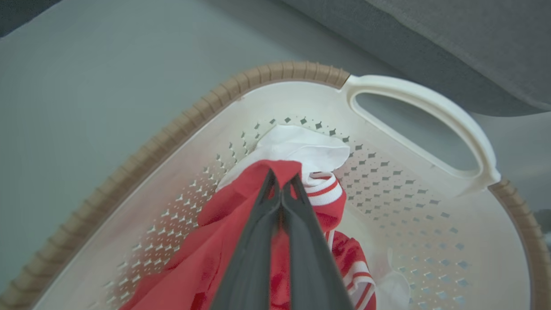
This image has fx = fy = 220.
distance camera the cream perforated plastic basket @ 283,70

around 130 millimetres

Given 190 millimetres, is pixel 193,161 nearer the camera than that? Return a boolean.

true

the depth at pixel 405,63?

around 249 millimetres

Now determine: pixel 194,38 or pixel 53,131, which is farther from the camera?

pixel 194,38

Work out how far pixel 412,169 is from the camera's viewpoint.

around 156 millimetres

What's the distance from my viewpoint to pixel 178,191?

around 142 millimetres

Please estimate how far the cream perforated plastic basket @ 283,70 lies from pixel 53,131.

around 274 millimetres

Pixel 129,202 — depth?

around 107 millimetres

